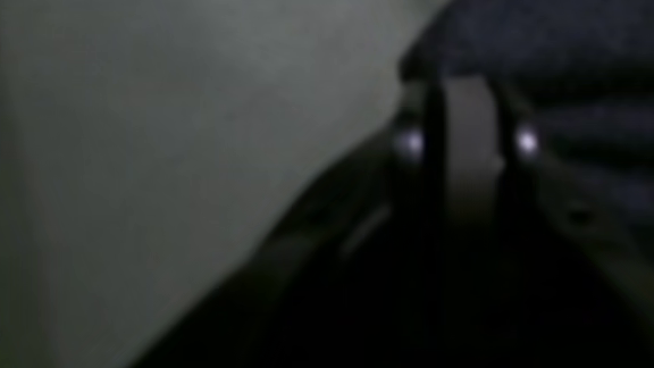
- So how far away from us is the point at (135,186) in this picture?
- about 20.0 cm
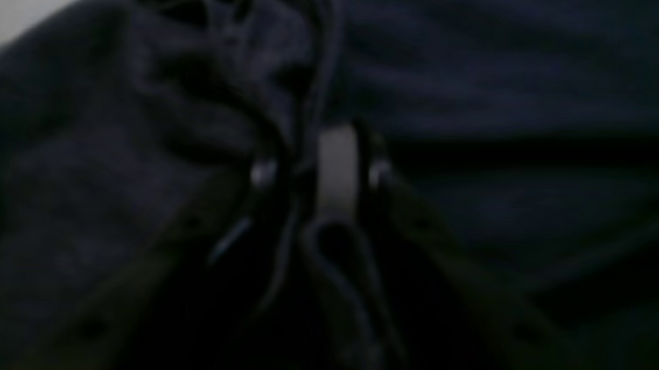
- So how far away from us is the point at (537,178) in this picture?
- about 15.4 cm
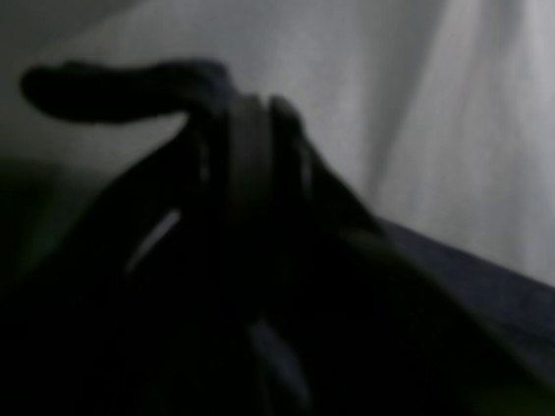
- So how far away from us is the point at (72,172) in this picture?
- about 19.7 cm
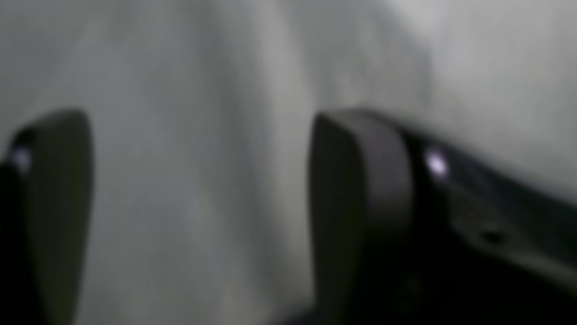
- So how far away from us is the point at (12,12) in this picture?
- about 26.7 cm
